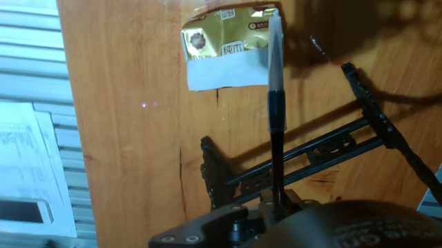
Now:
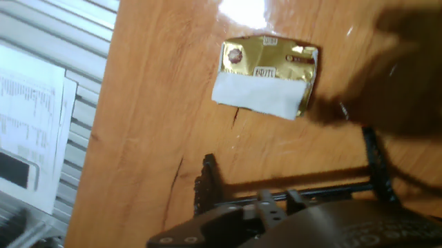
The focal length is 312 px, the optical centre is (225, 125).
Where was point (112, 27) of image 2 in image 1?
[62, 46]
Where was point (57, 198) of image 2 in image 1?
[76, 221]
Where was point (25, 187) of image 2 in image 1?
[41, 221]
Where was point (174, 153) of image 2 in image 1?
[170, 147]
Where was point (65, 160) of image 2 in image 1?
[70, 186]
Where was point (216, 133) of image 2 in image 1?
[204, 116]
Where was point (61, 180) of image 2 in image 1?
[73, 204]
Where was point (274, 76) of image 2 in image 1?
[243, 49]
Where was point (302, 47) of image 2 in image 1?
[261, 11]
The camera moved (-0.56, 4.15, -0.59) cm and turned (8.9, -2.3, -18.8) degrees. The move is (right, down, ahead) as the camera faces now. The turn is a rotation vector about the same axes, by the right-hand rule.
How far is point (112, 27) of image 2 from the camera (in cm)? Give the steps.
Match in image 1: (62, 46)
Lens distortion: small
Without the rotation = (62, 46) rotated by (-8.9, 2.3, 18.8) degrees = (108, 53)
Shift in y = 53 − 27 = 26 px
Pixels from centre = 53 − 125 = -72 px
Depth = (focal length × move down − pixels from centre × move ahead) ÷ shift = (312 × 4.15 − (-72) × (-0.59)) ÷ 26 = (1294.8 − 42.48) ÷ 26 = 1252.32 ÷ 26 = 48.2 cm
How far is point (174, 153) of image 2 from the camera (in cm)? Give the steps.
Match in image 1: (170, 147)
Lens distortion: small
Without the rotation = (170, 147) rotated by (-8.9, 2.3, 18.8) degrees = (170, 178)
Shift in y = 178 − 153 = 25 px
Pixels from centre = 178 − 125 = 53 px
Depth = (focal length × move down − pixels from centre × move ahead) ÷ shift = (312 × 4.15 − 53 × (-0.59)) ÷ 25 = (1294.8 − (-31.27)) ÷ 25 = 1326.07 ÷ 25 = 53.0 cm
